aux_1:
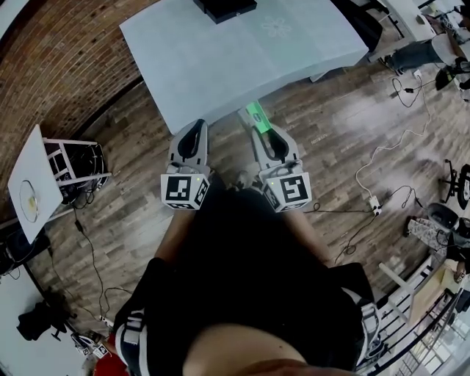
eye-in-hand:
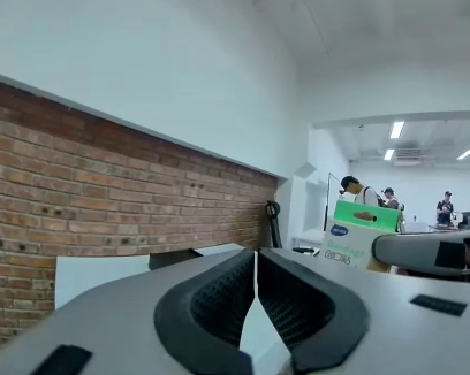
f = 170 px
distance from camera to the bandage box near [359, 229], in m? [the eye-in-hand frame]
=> 0.15
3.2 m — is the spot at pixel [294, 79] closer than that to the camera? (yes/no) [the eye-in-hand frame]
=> Yes
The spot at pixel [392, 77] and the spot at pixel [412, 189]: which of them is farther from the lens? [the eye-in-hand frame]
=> spot at pixel [412, 189]
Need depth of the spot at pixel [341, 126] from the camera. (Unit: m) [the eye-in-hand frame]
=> 1.72
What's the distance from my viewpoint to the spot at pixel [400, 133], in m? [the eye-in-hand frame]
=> 2.71
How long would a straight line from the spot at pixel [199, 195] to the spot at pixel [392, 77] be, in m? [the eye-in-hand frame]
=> 2.23
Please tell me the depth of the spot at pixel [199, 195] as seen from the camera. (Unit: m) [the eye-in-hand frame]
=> 1.18
